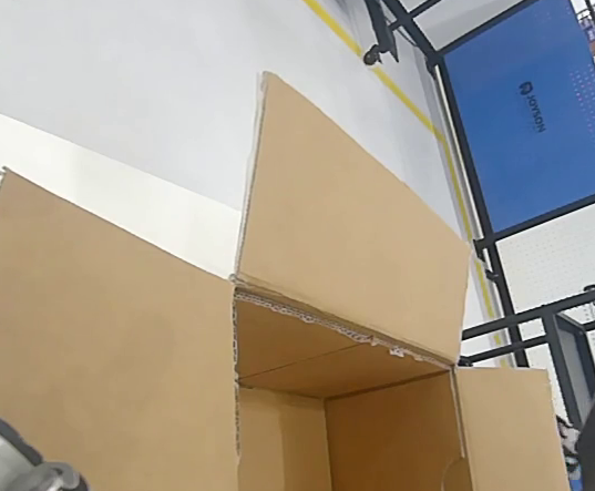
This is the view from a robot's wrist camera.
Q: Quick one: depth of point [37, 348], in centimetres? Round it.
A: Depth: 17 cm.
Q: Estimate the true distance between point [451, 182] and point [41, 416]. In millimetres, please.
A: They're about 3527 mm apart.
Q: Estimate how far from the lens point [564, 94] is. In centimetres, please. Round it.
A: The depth is 336 cm.
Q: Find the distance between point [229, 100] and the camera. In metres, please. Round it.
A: About 1.83 m from the camera.
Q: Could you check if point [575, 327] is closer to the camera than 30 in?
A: No
